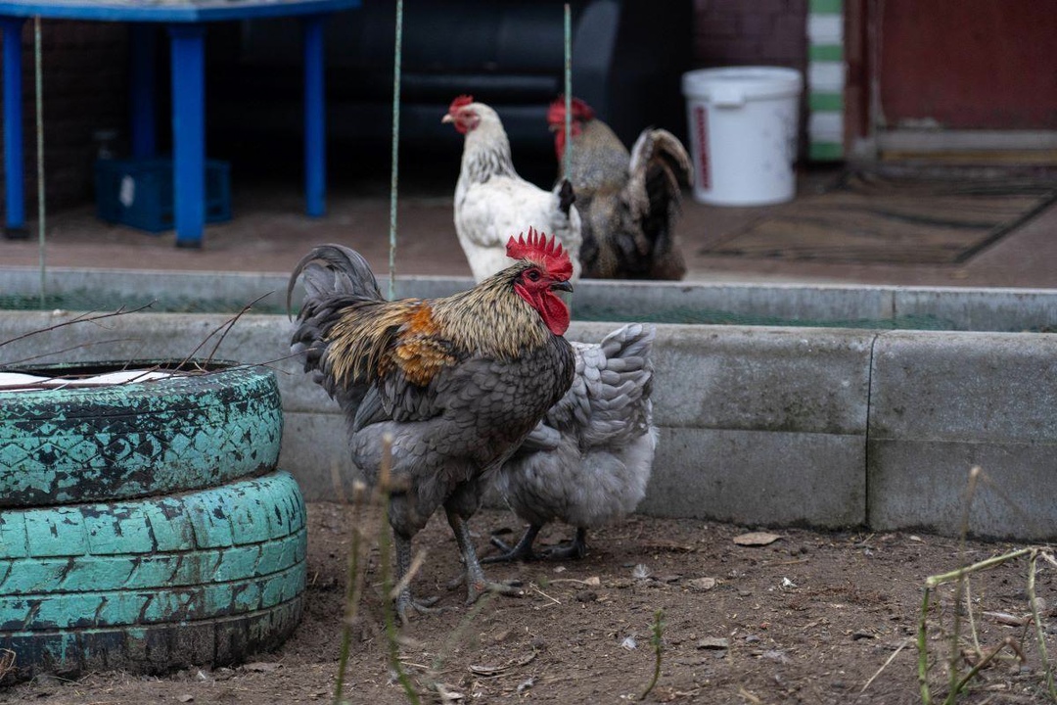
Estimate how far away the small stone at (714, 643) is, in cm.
378.5
